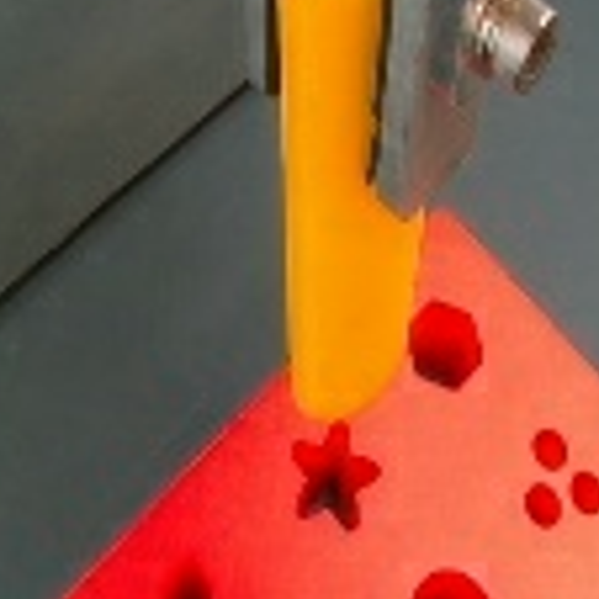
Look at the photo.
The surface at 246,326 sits 430 mm from the camera.
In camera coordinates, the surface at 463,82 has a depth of 117 mm.
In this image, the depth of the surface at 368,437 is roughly 354 mm.
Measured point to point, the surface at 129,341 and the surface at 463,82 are 328 mm apart.
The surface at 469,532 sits 339 mm from the camera.
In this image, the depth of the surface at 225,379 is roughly 417 mm.
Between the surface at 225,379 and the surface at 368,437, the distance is 93 mm.
